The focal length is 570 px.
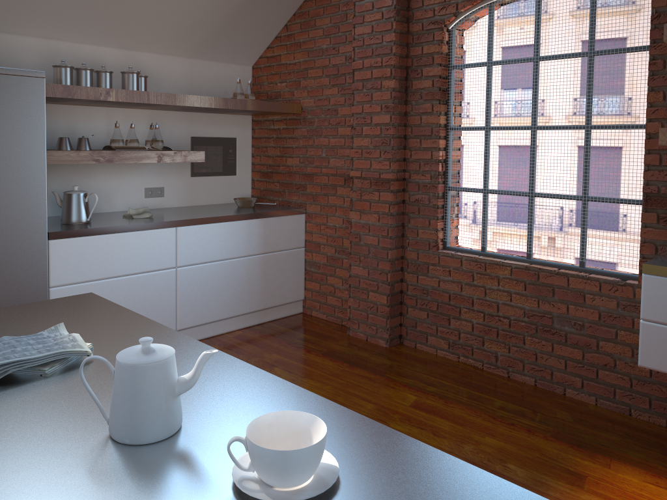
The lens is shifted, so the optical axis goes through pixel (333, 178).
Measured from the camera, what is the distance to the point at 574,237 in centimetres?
656

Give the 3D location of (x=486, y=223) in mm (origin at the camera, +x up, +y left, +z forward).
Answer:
(-289, -971, 3629)

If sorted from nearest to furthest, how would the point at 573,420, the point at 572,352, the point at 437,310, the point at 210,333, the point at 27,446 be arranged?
the point at 27,446 → the point at 573,420 → the point at 572,352 → the point at 437,310 → the point at 210,333

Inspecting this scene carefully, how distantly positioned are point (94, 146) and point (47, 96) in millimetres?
907

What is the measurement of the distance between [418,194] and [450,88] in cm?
74

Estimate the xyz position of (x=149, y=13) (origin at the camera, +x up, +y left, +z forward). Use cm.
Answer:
(116, 130, 404)

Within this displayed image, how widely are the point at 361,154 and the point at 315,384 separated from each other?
157cm

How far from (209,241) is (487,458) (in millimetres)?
2286

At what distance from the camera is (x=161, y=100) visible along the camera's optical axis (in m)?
3.77

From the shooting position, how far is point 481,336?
3.58m

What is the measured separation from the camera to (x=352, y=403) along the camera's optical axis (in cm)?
308

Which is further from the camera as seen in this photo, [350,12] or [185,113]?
[185,113]

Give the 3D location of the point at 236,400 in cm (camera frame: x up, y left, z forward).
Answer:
(-42, 18, 107)

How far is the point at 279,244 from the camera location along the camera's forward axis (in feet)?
14.7

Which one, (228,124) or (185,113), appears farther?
(228,124)

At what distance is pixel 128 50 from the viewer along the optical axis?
4270 millimetres

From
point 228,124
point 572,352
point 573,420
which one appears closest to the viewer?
point 573,420

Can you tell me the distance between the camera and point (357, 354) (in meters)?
3.80

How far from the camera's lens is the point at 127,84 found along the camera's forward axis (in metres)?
3.76

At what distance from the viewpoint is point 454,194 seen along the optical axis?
3745mm

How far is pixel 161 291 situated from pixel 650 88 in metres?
3.11

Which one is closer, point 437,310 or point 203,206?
point 437,310

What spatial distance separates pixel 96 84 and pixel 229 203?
161 cm
